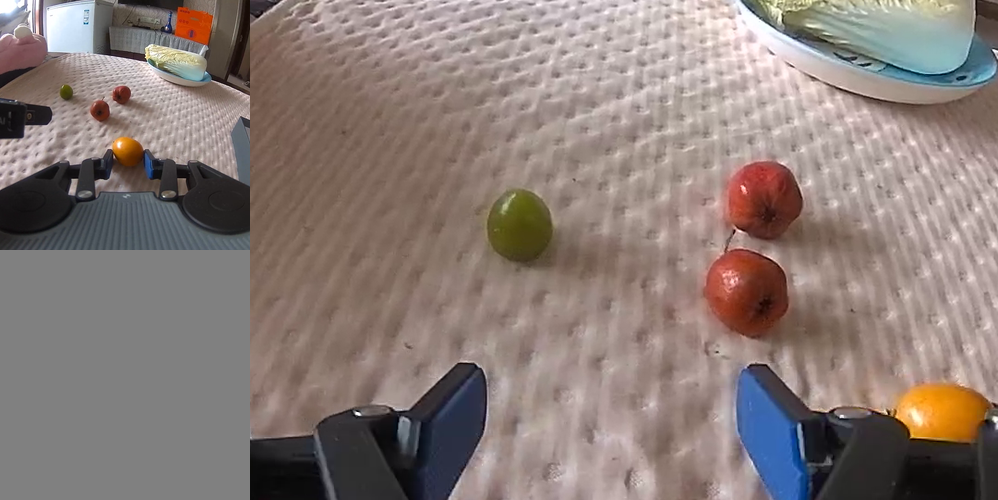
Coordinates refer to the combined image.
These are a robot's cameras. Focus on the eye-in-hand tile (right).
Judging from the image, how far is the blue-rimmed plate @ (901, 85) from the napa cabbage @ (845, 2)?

Close to 7.5 centimeters.

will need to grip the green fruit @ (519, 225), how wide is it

Around 2.8 centimeters across.

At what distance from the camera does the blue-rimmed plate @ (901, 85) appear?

Approximately 39.9 centimeters.

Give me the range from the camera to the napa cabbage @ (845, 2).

About 43.2 centimeters.

